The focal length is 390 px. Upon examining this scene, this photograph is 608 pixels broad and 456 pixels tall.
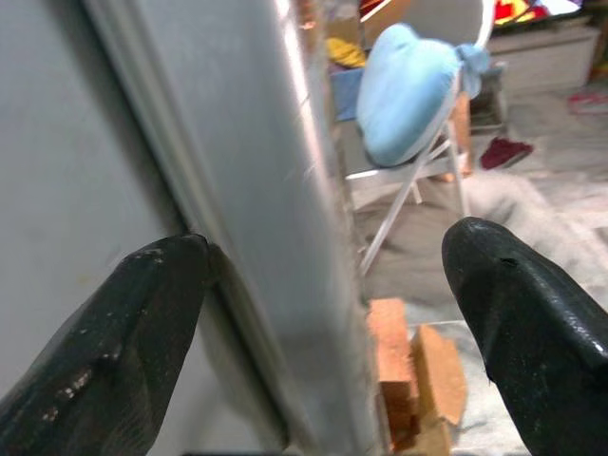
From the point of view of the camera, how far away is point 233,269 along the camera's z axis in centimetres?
9.8

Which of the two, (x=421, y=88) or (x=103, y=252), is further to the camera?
(x=421, y=88)

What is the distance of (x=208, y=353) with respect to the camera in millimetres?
119

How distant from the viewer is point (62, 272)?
9.4 centimetres

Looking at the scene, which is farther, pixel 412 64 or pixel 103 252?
pixel 412 64

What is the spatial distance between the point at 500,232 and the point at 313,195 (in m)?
0.04

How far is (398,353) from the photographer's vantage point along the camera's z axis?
798 millimetres

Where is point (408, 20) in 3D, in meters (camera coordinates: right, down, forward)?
(0.279, -0.558, 1.043)

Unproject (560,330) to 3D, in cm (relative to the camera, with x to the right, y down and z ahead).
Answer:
(4.0, 1.6, 6.1)

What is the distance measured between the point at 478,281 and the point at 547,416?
0.090 ft

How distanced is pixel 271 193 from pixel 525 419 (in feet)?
0.21

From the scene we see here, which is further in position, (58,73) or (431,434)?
(431,434)

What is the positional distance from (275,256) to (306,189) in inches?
0.73

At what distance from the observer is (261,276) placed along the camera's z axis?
97 mm

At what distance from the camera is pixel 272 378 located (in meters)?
0.12

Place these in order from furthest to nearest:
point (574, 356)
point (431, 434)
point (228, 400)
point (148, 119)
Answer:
1. point (431, 434)
2. point (228, 400)
3. point (148, 119)
4. point (574, 356)

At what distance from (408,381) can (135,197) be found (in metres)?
0.77

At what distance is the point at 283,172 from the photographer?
0.268 feet

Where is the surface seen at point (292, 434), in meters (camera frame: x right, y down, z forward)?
(-0.005, 0.078, 0.146)

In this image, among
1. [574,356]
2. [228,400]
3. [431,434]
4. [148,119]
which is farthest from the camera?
[431,434]

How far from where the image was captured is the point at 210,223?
9.2cm

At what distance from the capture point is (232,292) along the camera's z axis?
104mm

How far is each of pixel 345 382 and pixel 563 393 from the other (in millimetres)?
73
